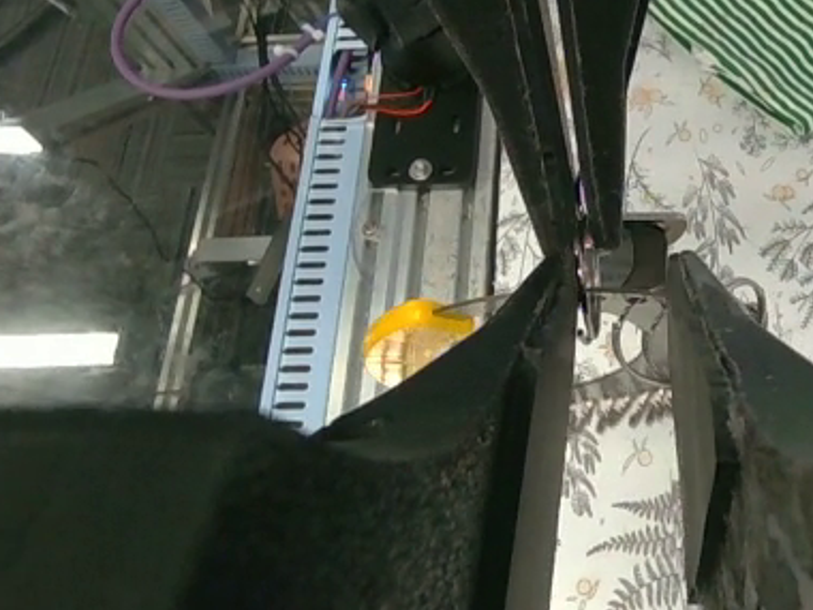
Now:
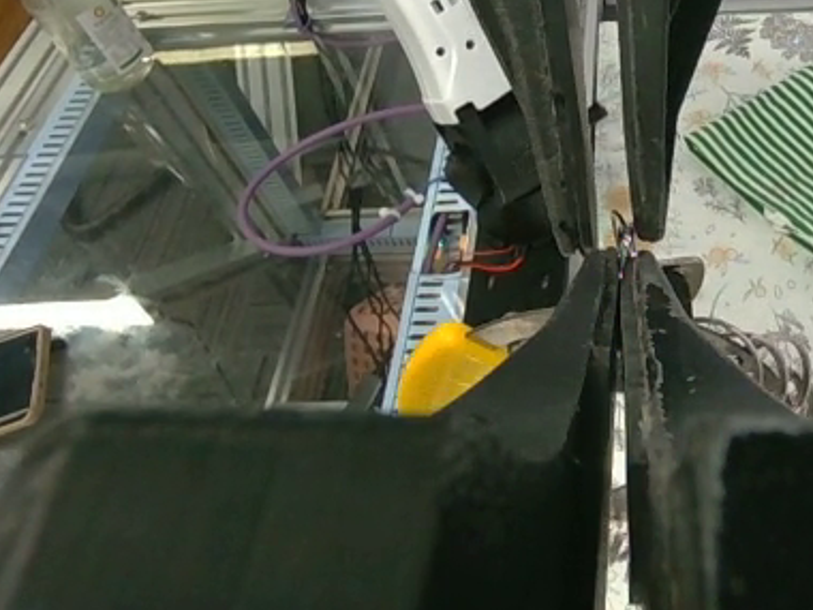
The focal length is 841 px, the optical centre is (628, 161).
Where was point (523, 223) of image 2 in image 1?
[428, 64]
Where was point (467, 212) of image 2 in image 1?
[370, 51]
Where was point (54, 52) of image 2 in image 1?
out of view
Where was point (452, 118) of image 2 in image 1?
out of view
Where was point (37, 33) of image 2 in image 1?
out of view
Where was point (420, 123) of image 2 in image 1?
out of view
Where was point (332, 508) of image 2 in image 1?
on the gripper
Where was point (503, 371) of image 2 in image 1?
on the gripper
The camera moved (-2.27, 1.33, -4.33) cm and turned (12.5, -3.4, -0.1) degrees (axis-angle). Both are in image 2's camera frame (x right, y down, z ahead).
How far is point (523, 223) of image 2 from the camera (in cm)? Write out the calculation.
In image 1: (428, 64)
Lens distortion: small
Without the rotation = (428, 64) rotated by (-12.5, 3.4, 0.1) degrees = (480, 248)
Parallax in x = 480 − 523 = -43 px
Pixels from centre = 480 − 628 = -148 px
Depth = (focal length × move right − pixels from centre × move ahead) / parallax = (841 × (-2.27) − (-148) × (-4.33)) / (-43) = (-1909.07 − 640.84) / (-43) = -2549.91 / (-43) = 59.3 cm
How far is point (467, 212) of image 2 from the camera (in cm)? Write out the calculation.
In image 1: (370, 51)
Lens distortion: small
Without the rotation = (370, 51) rotated by (-12.5, 3.4, 0.1) degrees = (425, 235)
Parallax in x = 425 − 467 = -42 px
Pixels from centre = 425 − 628 = -203 px
Depth = (focal length × move right − pixels from centre × move ahead) / parallax = (841 × (-2.27) − (-203) × (-4.33)) / (-42) = (-1909.07 − 878.99) / (-42) = -2788.06 / (-42) = 66.4 cm
